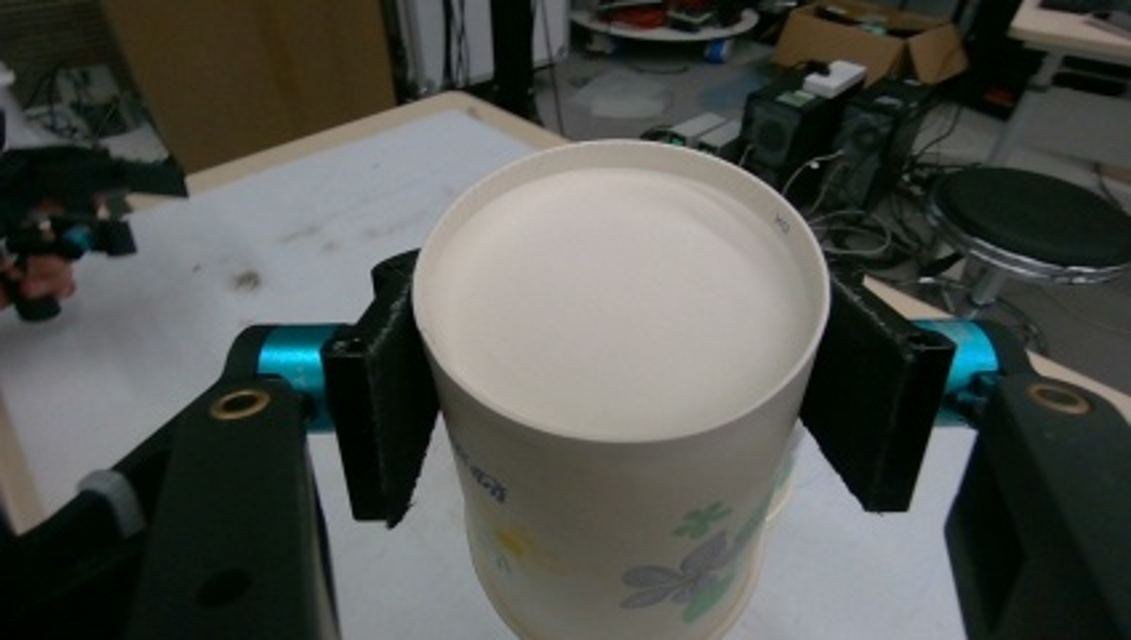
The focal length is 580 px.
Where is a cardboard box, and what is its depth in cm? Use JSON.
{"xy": [892, 41], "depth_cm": 214.3}
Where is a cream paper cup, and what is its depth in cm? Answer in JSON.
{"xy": [622, 281], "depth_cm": 8.6}
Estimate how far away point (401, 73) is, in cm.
209.3
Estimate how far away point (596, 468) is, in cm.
7.0
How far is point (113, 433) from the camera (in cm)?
36.7
